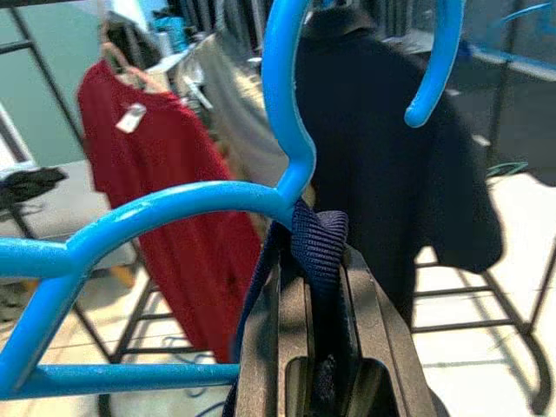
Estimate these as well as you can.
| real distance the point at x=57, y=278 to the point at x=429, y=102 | 11.2 centimetres |
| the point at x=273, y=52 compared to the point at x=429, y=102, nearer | the point at x=273, y=52 |
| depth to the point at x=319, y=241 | 8.0 centimetres |
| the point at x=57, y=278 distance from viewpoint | 6.8 centimetres |
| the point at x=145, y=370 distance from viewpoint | 9.8 centimetres |
